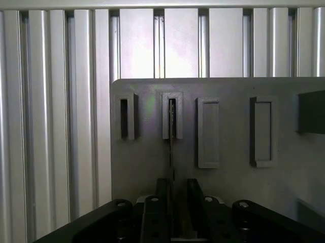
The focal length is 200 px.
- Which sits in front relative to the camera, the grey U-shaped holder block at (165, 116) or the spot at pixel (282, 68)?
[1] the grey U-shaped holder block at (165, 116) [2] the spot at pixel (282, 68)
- 1
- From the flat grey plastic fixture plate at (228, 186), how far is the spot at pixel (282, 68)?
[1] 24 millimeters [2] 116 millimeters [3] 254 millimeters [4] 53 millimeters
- 2
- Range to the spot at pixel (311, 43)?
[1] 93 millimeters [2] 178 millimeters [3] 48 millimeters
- 2
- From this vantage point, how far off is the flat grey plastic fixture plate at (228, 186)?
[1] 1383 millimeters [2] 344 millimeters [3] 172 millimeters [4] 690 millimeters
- 3
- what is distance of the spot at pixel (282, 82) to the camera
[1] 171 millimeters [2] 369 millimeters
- 1
